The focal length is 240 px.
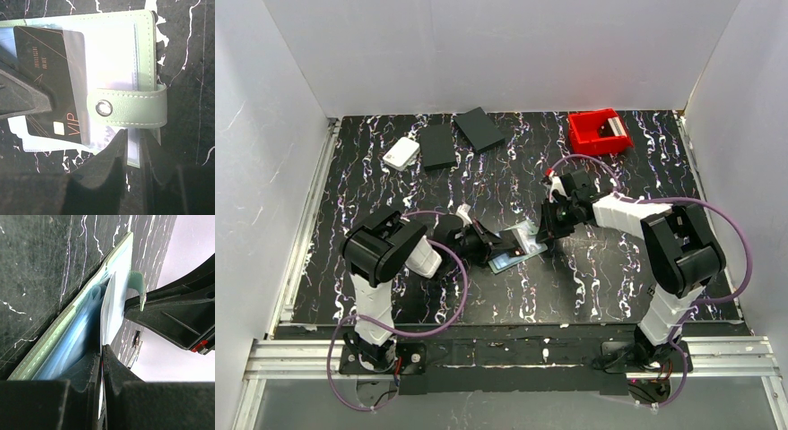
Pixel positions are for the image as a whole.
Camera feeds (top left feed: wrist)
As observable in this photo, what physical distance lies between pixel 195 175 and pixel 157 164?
0.053 meters

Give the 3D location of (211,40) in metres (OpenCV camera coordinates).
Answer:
(0.051, -0.033, 0.108)

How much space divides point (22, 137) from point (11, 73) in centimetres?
9.9

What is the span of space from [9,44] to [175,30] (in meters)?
0.127

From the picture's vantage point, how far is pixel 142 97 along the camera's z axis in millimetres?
127

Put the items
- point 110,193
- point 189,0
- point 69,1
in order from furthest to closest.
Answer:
point 69,1 → point 189,0 → point 110,193

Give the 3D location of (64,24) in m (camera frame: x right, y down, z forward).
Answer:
(-0.028, -0.055, 0.158)

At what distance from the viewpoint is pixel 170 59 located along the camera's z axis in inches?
4.92

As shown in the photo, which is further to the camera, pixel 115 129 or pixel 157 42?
pixel 115 129

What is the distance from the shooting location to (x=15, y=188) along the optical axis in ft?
0.113

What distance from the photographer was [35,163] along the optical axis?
10.20 inches

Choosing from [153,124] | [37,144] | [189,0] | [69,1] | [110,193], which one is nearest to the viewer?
[110,193]

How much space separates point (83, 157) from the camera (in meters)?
0.205

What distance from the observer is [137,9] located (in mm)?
125

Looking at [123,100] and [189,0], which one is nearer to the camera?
[189,0]

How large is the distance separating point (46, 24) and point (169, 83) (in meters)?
0.097

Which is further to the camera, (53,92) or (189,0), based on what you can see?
(53,92)

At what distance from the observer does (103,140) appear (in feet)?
0.570

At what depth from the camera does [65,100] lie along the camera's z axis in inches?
6.91

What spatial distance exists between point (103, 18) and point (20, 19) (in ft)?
0.259

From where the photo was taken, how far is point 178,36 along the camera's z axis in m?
0.117

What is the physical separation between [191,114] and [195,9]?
0.056 m

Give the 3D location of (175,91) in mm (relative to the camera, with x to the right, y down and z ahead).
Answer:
(39, -9, 130)
